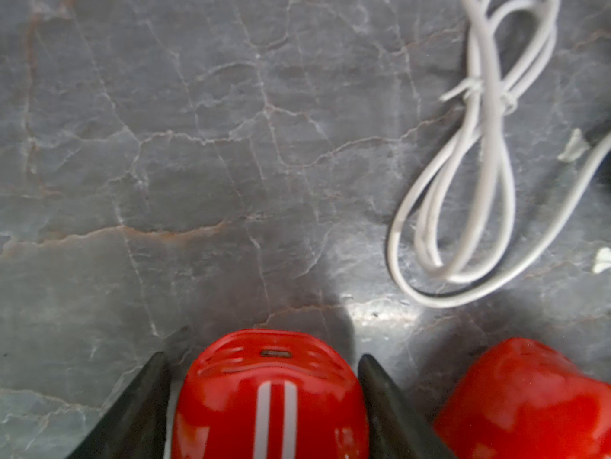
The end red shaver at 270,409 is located 2.6cm from the end effector's fingertips.
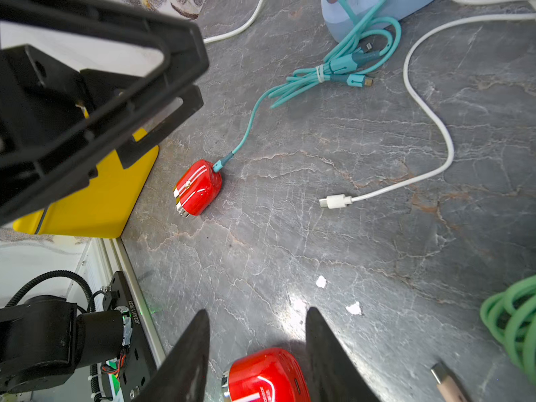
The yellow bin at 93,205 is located 42.0cm from the end effector's fingertips.
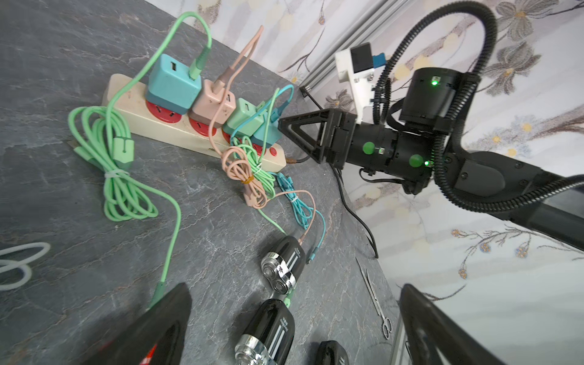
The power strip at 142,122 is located 22.8cm from the end effector's fingertips.
